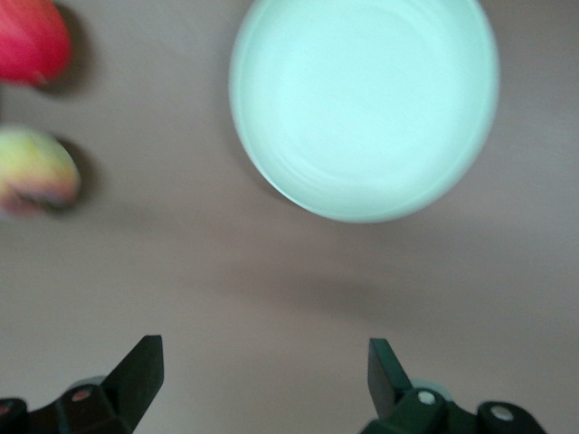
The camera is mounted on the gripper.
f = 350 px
### Is a left pan the correct fix for the peach being off-centre?
yes

### To come at the peach from its side facing away from the gripper, should you approach it from its left or right, in the camera's view?
left

### If this photo were mirrored left to right, would the pomegranate end up on the right half?
yes

### Is the pomegranate neither left of the centre nor in the exact middle of the photo?
no

